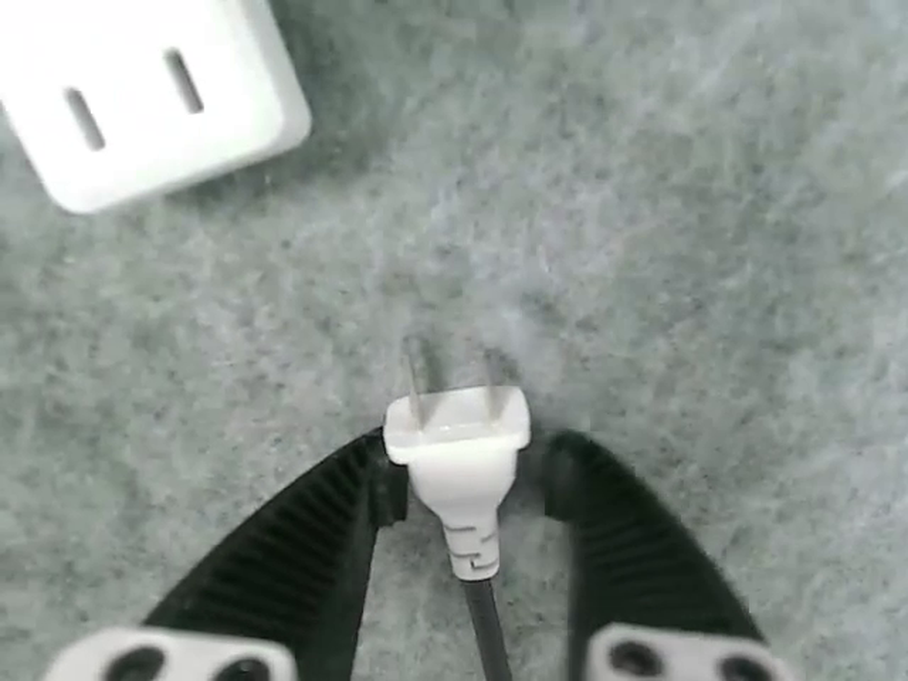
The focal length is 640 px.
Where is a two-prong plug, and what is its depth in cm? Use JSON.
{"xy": [457, 441], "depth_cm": 10.5}
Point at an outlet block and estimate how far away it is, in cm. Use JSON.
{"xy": [142, 101], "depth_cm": 7.1}
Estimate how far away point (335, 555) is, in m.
0.094
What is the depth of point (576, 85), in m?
0.098
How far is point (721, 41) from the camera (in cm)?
9.8
